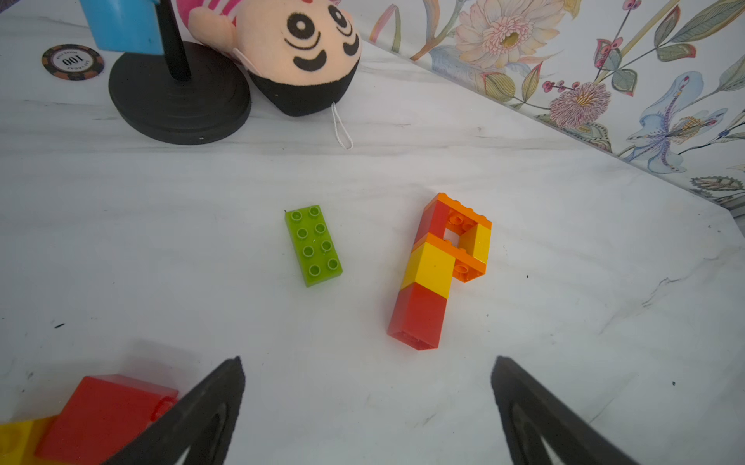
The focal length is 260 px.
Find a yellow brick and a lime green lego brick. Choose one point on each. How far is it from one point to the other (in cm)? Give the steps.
Yellow brick: pixel (430, 264), depth: about 22.6 cm
Lime green lego brick: pixel (319, 262), depth: about 21.8 cm
Gap in the image plane: about 9.5 cm
Depth gap = 22.6 - 21.8 = 0.8 cm
Total distance = sqrt(gap in the image plane^2 + depth gap^2) = sqrt(9.5^2 + 0.8^2) = 9.5 cm
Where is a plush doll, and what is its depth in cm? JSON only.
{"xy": [293, 41], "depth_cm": 21.3}
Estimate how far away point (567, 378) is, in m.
0.258
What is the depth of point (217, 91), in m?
0.246
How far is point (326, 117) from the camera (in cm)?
30.1
